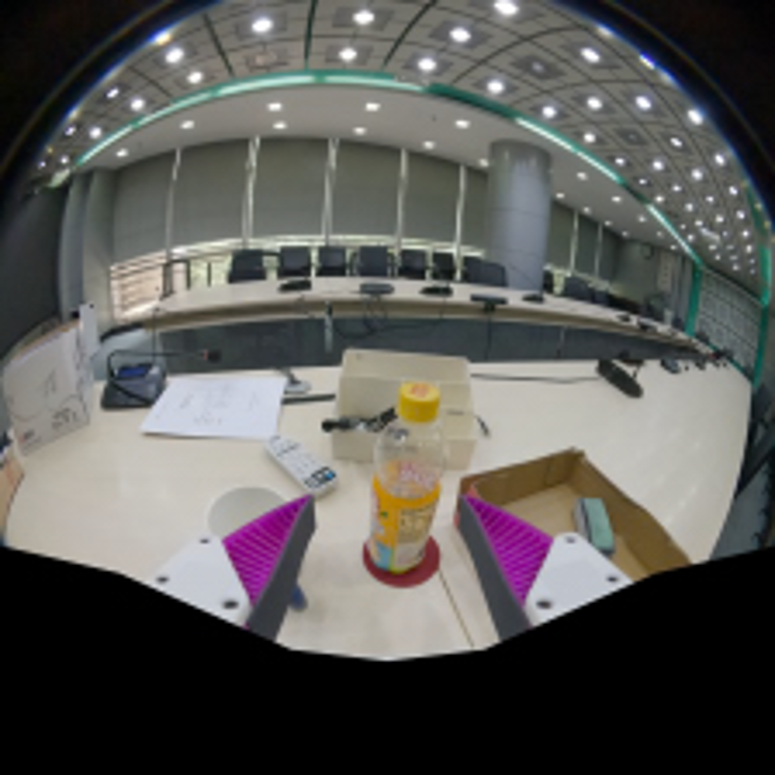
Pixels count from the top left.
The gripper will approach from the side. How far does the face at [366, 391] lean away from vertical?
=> 7°
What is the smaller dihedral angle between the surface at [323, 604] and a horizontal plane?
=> 0°
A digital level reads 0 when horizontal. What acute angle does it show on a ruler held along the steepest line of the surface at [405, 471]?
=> 78°
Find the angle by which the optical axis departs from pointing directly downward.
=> 63°
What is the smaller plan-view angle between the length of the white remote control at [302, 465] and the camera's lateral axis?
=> 42°
